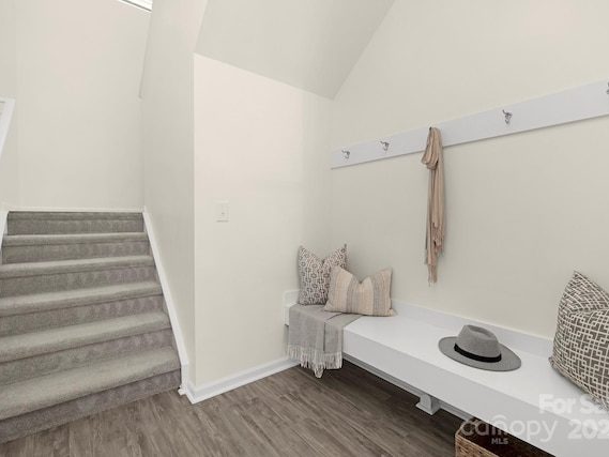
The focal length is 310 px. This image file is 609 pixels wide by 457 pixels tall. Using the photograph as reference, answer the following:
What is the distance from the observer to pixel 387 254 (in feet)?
7.28

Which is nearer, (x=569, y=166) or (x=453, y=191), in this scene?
(x=569, y=166)

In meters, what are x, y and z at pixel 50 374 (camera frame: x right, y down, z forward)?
(-1.49, 0.86, 1.86)

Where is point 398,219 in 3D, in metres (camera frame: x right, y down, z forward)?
(0.64, -0.06, 2.14)

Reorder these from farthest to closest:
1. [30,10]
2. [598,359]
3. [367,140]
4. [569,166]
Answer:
1. [30,10]
2. [367,140]
3. [569,166]
4. [598,359]

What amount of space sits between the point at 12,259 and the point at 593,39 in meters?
3.67

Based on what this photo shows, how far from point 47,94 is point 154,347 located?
2765mm

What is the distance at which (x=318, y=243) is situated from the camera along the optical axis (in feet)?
8.45

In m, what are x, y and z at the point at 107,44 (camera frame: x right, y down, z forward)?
(-2.10, -1.96, 3.36)

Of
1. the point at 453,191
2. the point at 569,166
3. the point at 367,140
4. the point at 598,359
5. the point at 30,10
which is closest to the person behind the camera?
the point at 598,359

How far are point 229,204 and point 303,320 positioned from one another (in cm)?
93

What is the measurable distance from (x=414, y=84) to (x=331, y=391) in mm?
2072

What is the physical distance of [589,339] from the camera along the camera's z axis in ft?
3.73

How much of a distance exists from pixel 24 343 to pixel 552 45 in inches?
126

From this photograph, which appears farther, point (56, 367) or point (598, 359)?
point (56, 367)

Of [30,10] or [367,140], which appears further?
[30,10]

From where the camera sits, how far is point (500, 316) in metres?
1.66

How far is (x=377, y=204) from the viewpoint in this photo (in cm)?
227

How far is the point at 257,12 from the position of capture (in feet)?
6.13

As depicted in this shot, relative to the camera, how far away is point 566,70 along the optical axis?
1.43 m

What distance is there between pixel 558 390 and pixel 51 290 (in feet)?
9.70

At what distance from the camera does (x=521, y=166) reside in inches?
61.9

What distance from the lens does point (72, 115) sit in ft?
10.6
